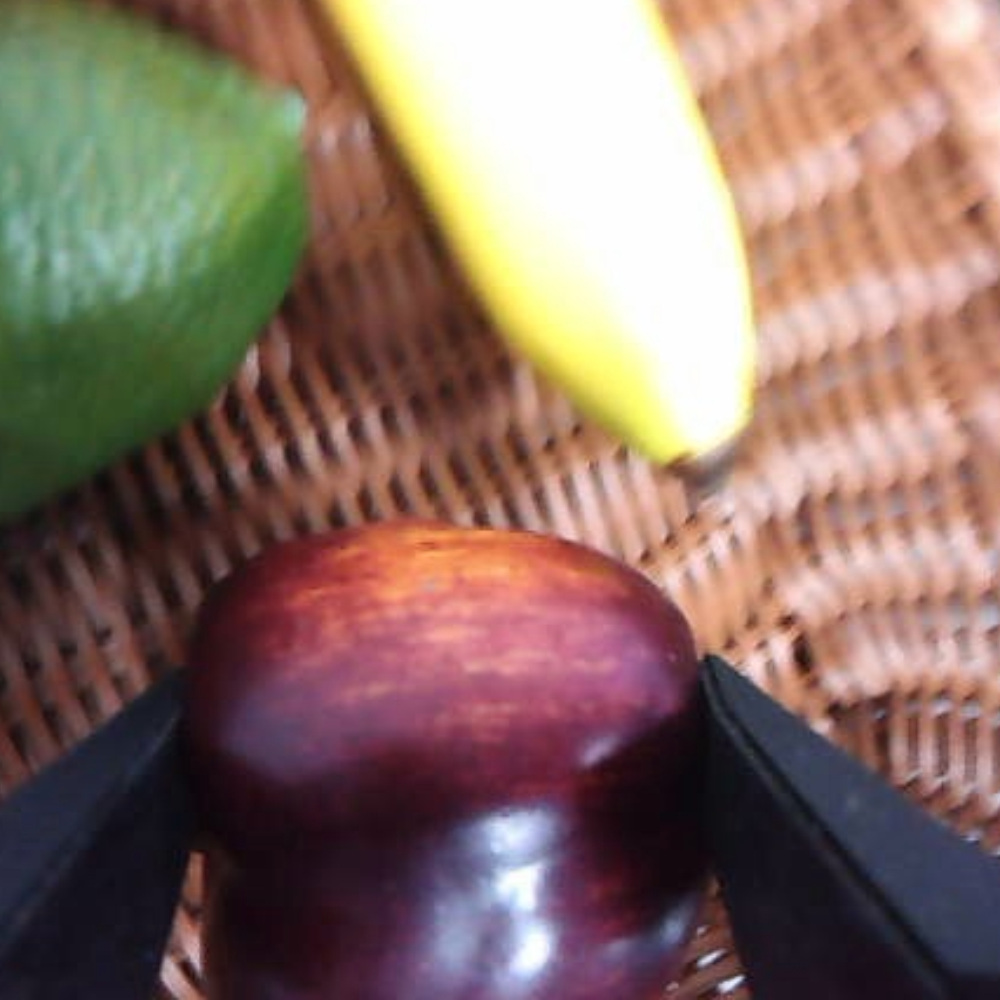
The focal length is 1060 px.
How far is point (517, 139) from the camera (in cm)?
13.3
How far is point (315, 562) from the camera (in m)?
0.109
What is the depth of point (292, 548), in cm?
11.3
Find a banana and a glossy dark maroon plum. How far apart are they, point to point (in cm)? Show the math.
Banana: at (489, 3), depth ≈ 13.0 cm
Glossy dark maroon plum: at (447, 719), depth ≈ 9.6 cm
Offset across the image ≈ 7.8 cm
Depth offset = 13.0 − 9.6 = 3.4 cm
Distance = √(offset across the image² + depth offset²) = √(7.8² + 3.4²) = 8.5 cm
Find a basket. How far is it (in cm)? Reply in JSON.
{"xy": [937, 555], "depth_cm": 15.5}
